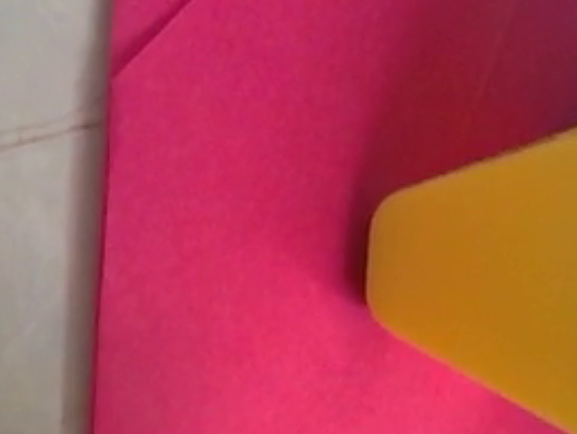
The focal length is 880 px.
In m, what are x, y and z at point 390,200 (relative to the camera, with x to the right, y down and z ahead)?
(0.011, -0.002, 0.102)

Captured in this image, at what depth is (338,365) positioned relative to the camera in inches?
4.17

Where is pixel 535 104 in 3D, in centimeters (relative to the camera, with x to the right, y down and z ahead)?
(3.3, -1.5, 12.9)

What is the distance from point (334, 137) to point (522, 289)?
28 millimetres

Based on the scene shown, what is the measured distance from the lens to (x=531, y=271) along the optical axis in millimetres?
87

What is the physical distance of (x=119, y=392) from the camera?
0.282 ft

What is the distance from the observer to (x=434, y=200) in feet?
0.315

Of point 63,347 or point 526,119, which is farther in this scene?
point 526,119

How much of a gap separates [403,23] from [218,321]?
0.140ft

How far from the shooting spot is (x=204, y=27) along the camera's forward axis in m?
0.091

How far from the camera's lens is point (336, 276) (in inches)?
4.12

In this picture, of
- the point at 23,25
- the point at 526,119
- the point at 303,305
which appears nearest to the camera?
the point at 23,25

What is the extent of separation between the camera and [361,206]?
0.351ft

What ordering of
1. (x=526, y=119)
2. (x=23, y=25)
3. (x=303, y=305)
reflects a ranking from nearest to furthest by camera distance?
(x=23, y=25)
(x=303, y=305)
(x=526, y=119)

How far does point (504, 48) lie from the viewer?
0.123m

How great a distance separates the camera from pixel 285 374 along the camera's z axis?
10.0cm

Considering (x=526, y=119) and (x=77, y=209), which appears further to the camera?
(x=526, y=119)

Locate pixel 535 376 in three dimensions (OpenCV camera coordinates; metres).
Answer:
(0.023, 0.015, 0.086)

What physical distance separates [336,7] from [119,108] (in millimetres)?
30

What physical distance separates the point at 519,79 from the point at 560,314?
5.0 centimetres

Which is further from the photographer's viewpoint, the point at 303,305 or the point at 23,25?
the point at 303,305
